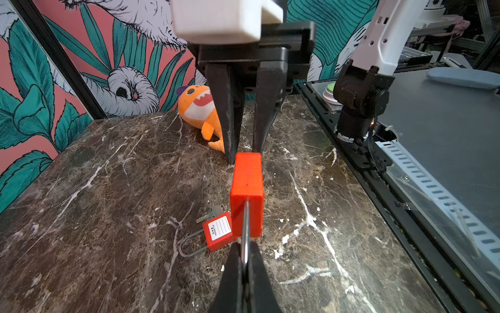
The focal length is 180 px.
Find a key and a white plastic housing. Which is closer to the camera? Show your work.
Key: at (217, 210), depth ≈ 31.3 cm
White plastic housing: at (379, 49), depth ≈ 28.3 cm
Depths: 28.3 < 31.3
Closer: white plastic housing
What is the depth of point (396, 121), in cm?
44.2
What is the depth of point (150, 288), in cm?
23.9
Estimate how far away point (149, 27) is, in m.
0.512
